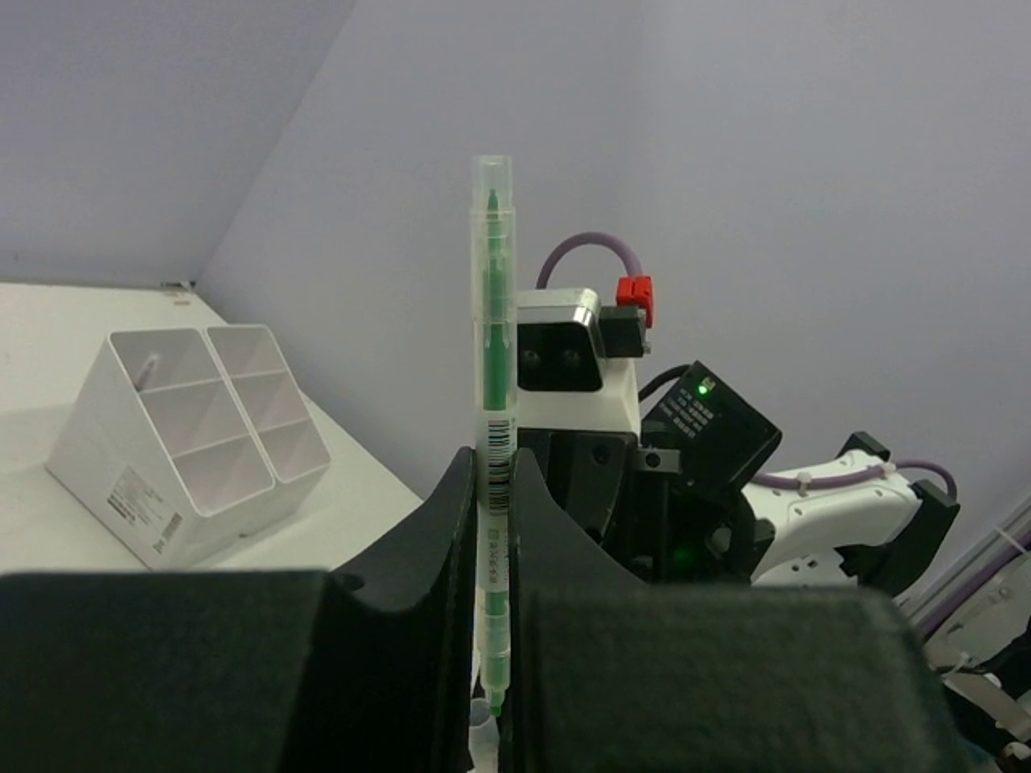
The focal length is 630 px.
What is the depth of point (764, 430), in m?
0.322
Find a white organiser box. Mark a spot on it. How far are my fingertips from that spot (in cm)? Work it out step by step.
Where the fingertips would meet: at (490, 495), depth ≈ 14.8 cm
White organiser box: at (187, 462), depth ≈ 49.3 cm
Forward = object depth − fingertip depth = 49.3 − 14.8 = 34.5 cm
Right of the fingertips ≈ -25.9 cm
Down from the fingertips ≈ 3.2 cm
Total distance = √(forward² + right² + down²) = √(34.5² + (-25.9)² + 3.2²) = 43.3 cm
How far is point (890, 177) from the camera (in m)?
0.695
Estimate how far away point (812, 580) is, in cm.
50.5
